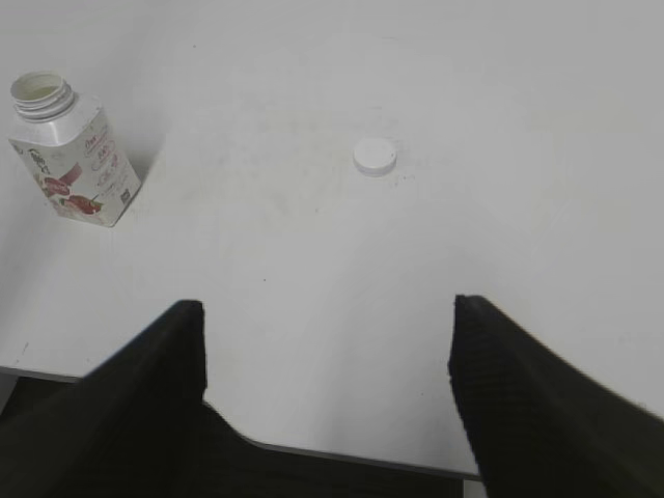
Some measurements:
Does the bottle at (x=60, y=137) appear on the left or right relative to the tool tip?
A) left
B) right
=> A)
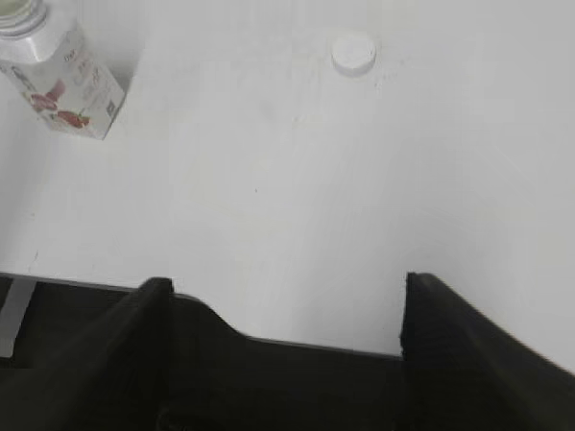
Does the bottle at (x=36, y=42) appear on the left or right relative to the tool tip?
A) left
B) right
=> A)
